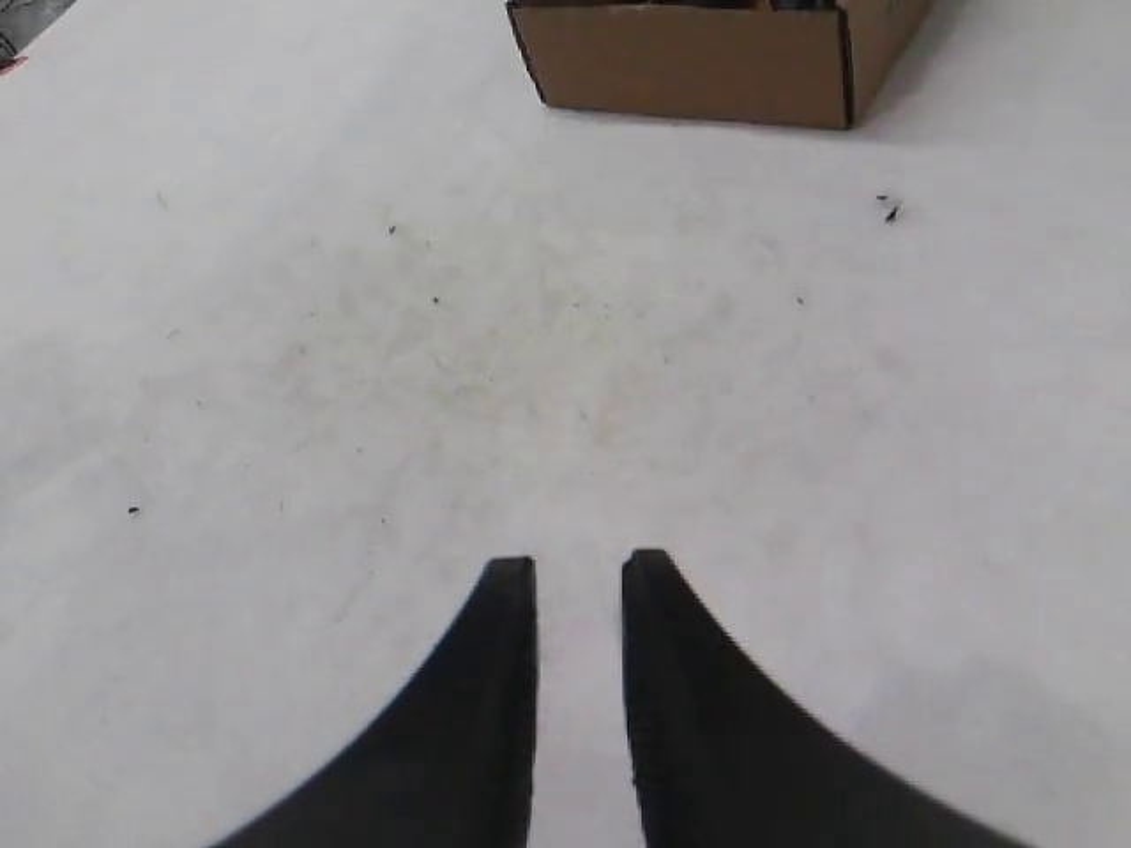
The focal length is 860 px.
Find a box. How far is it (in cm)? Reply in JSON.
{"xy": [755, 62], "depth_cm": 30.2}
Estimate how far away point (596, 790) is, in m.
0.193
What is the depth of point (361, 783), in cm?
7.6
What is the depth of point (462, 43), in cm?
44.0
